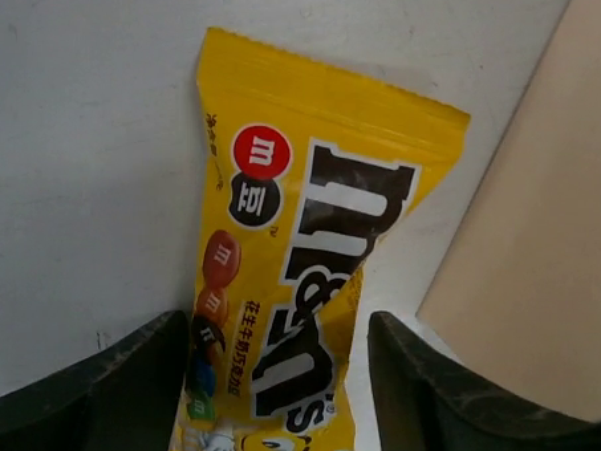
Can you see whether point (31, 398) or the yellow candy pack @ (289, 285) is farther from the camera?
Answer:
the yellow candy pack @ (289, 285)
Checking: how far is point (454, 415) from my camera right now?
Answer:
7.2 cm
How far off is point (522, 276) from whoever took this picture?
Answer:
14.4 cm
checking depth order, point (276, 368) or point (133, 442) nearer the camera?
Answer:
point (133, 442)
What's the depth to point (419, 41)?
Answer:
13.7 cm
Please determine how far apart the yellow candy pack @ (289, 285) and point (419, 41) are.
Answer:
7.1 cm
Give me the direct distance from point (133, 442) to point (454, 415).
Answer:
6.4 cm
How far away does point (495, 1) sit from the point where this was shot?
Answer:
13.9 cm
